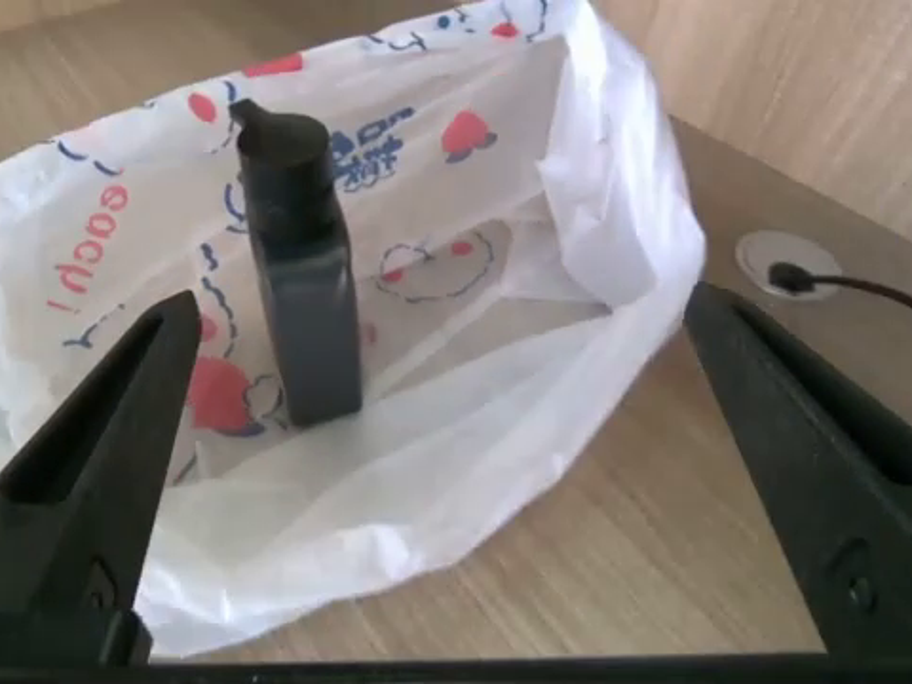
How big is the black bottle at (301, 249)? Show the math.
Actual size ≈ 13.3 cm
Edges: (274, 113), (335, 417)
Apparent size = √((335 - 274)² + (417 - 113)²) = 310 px
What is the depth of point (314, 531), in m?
0.219
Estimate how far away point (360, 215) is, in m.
0.336
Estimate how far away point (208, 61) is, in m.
0.521
